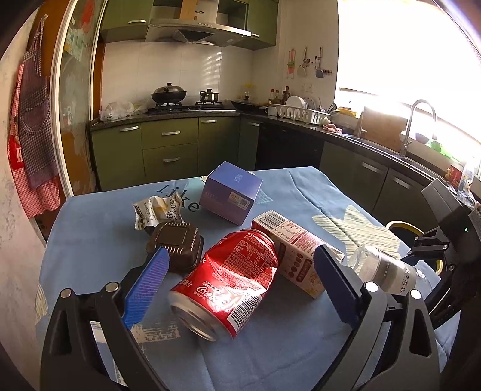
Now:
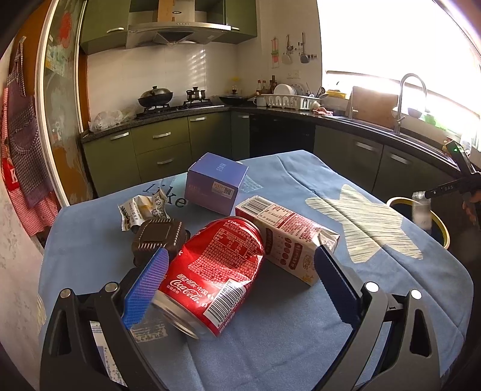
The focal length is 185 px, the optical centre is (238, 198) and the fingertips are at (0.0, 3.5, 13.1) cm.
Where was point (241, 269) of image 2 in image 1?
[258, 279]
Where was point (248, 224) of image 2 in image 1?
[264, 237]
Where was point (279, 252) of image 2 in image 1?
[289, 265]
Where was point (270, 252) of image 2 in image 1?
[280, 264]
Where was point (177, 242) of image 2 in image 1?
[193, 248]
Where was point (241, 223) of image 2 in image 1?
[259, 236]
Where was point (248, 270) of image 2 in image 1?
[264, 280]
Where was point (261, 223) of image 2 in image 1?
[277, 237]
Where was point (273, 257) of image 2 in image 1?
[282, 270]
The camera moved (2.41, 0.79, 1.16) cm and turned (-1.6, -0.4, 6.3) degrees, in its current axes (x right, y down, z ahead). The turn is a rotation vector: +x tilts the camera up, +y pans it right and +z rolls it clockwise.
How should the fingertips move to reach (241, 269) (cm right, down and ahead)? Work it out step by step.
Same point in image 1: (258, 279)
Lens distortion: too large to triangulate
Depth by eye ≈ 14.5 cm
Right of the camera ≈ 0.2 cm
Down from the camera ≈ 5.9 cm
Offset = (right, down, depth) - fingertips = (0.2, 5.9, 14.5) - (0.0, 3.5, 13.1) = (0.2, 2.4, 1.4) cm
Between the fingers? no
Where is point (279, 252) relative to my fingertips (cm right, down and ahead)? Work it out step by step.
Same point in image 1: (289, 265)
Lens distortion: too large to triangulate
Depth by eye ≈ 18.6 cm
Right of the camera ≈ 4.3 cm
Down from the camera ≈ 5.7 cm
Offset = (right, down, depth) - fingertips = (4.3, 5.7, 18.6) - (0.0, 3.5, 13.1) = (4.3, 2.2, 5.5) cm
Between the fingers? no
